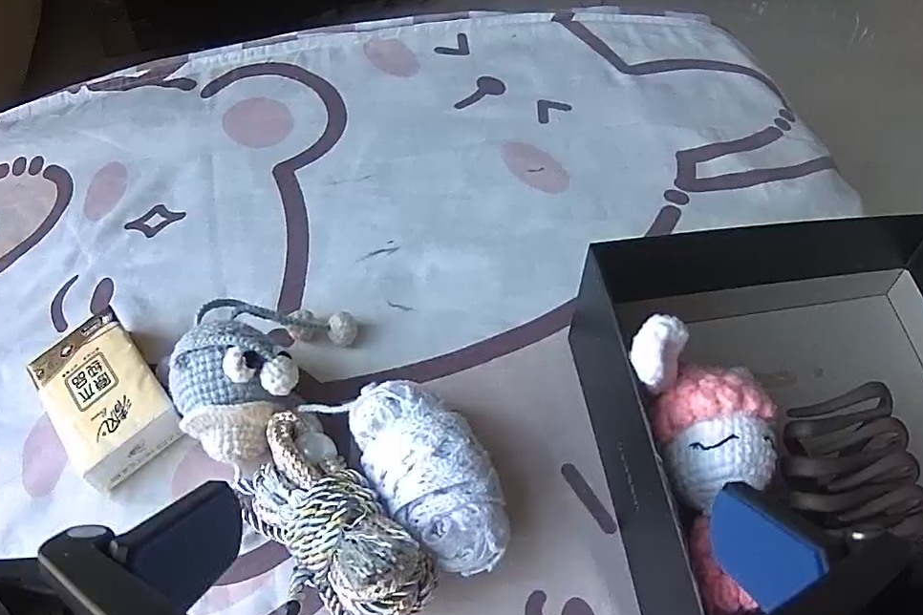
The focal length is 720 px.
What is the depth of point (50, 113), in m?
0.431
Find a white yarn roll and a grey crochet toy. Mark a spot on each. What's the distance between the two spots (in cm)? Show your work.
White yarn roll: pixel (427, 463), depth ≈ 25.7 cm
Grey crochet toy: pixel (230, 377), depth ≈ 27.3 cm
Difference in the image plane ≈ 8.5 cm
Depth difference = 27.3 - 25.7 = 1.6 cm
Straight-line distance = sqrt(difference in the image plane^2 + depth difference^2) = sqrt(8.5^2 + 1.6^2) = 8.6 cm
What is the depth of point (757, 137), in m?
0.429
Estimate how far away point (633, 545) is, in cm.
26.9
